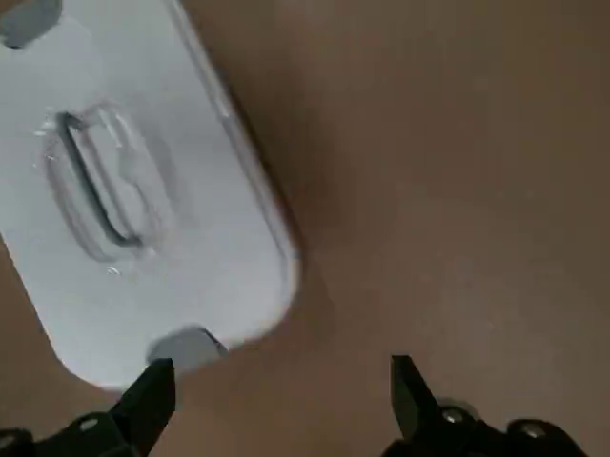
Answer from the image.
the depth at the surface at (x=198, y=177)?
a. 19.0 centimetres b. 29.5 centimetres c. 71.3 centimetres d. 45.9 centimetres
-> b.
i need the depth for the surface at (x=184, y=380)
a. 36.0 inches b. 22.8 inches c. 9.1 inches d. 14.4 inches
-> d.
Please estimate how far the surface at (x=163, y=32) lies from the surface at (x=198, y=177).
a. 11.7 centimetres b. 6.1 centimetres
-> a.
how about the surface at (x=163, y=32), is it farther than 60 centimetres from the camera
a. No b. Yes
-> a.
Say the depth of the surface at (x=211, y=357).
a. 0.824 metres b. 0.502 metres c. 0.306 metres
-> c.
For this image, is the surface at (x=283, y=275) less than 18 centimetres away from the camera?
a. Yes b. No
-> b.
